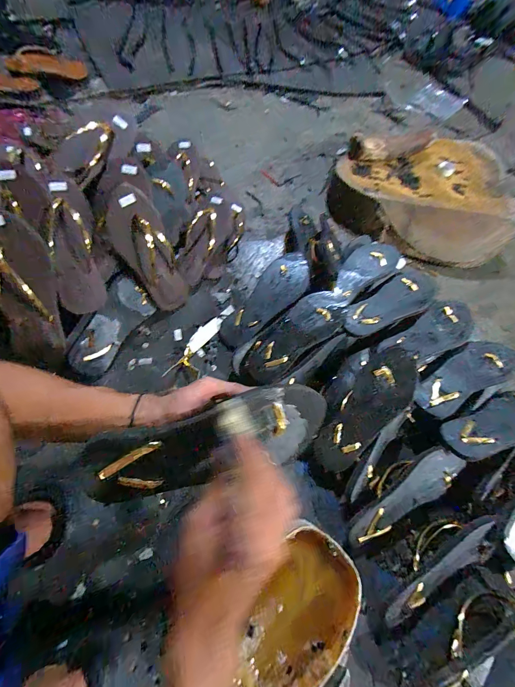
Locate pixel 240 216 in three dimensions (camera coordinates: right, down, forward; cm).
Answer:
(-4.3, -32.4, 77.0)

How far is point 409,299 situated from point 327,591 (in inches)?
20.67

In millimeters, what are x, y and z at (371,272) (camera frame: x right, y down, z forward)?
(244, -153, 646)

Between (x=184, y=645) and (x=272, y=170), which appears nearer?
(x=184, y=645)

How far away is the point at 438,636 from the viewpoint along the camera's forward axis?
0.435 meters

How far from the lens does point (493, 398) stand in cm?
55.4

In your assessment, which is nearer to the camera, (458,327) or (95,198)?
(95,198)

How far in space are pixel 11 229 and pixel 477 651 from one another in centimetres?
90.4

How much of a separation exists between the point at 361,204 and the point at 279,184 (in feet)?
0.882

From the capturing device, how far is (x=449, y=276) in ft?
2.455

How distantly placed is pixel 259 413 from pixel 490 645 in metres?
0.504

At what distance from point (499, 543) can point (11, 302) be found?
819 mm

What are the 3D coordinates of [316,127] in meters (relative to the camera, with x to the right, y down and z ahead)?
(0.220, -0.805, 1.119)

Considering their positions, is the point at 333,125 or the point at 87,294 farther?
the point at 333,125

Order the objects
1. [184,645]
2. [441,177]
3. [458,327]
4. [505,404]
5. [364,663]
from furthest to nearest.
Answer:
[441,177] > [458,327] > [505,404] > [364,663] > [184,645]

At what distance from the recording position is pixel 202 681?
0.673 feet

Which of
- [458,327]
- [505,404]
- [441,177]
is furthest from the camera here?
[441,177]

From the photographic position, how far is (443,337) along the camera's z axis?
59.8cm

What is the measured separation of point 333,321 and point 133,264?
395 mm

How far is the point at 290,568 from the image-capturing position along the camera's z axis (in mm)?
412

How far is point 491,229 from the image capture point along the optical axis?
2.361 feet

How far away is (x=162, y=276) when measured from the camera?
606 mm

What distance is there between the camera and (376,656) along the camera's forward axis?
1.412 feet
